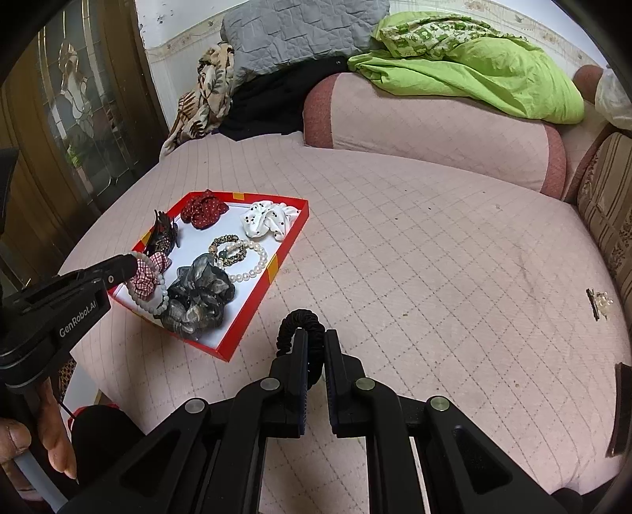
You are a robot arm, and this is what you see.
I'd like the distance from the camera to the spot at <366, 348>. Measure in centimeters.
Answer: 24.0 cm
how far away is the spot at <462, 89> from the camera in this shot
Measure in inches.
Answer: 14.8 in
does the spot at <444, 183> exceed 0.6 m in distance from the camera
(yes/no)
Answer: No
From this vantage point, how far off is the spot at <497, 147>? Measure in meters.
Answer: 0.417 m
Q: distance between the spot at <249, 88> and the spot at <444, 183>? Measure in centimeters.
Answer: 67.8 cm
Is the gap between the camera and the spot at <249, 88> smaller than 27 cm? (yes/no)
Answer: No
